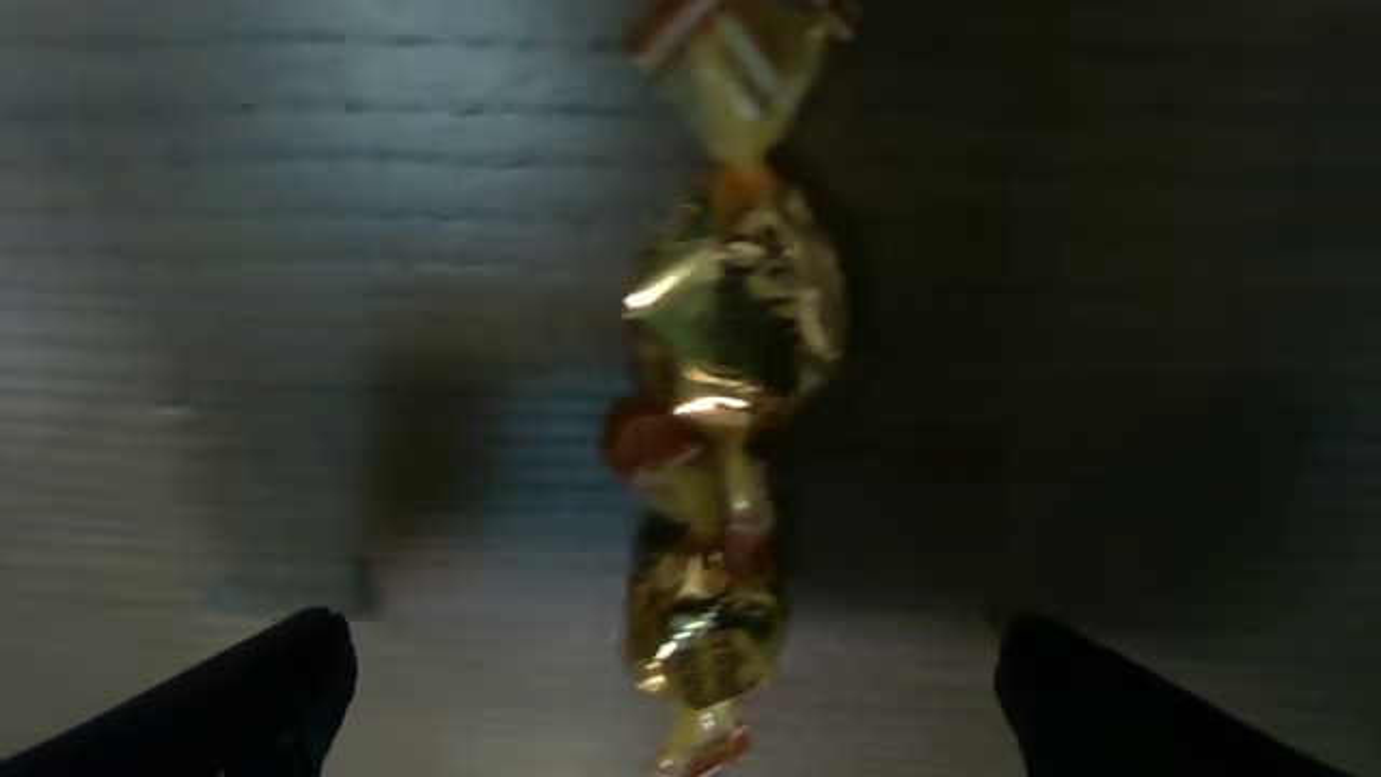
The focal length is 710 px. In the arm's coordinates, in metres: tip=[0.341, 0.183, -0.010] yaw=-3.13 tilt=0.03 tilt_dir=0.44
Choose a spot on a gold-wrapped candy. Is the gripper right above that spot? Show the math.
Gold-wrapped candy: at (736, 314)
Where the gripper would land: (688, 612)
Error right in the picture ≈ 0.005 m
Error up in the picture ≈ 0.049 m
Picture right, in the arm's axes = (cos(yaw), sin(yaw)) = (cos(-3.13), sin(-3.13)) = (-1.000, -0.012)
Picture up, in the arm's axes = (-sin(yaw), cos(yaw)) = (0.012, -1.000)
Move = error right * picture right + error up * picture up = 0.005 * (-1.000, -0.012) + 0.049 * (0.012, -1.000) = (-0.004, -0.049) m
Target = tip + move = (0.341, 0.183) + (-0.004, -0.049) = (0.337, 0.134) m
Distance to move = sqrt((-0.004)^2 + (-0.049)^2) = 0.049 m
Lined up (within 0.02 m)? 0.049 >= 0.02, so no
